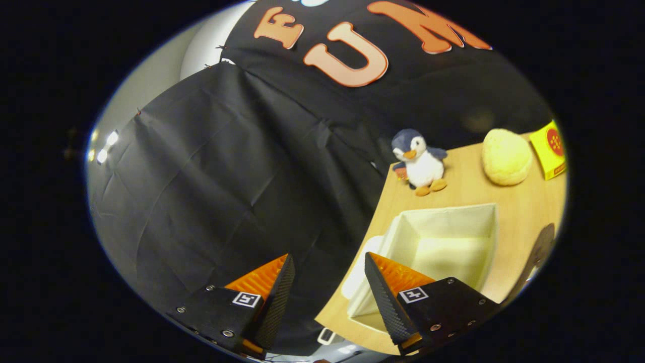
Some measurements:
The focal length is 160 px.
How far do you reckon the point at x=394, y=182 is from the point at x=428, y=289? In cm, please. 58.4 cm.
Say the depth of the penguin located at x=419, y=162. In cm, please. 46.1 cm.
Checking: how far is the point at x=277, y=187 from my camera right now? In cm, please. 80.8 cm.
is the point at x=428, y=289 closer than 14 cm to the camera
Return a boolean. True
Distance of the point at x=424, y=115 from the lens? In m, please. 0.554 m.
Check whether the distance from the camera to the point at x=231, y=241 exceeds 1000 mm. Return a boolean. False
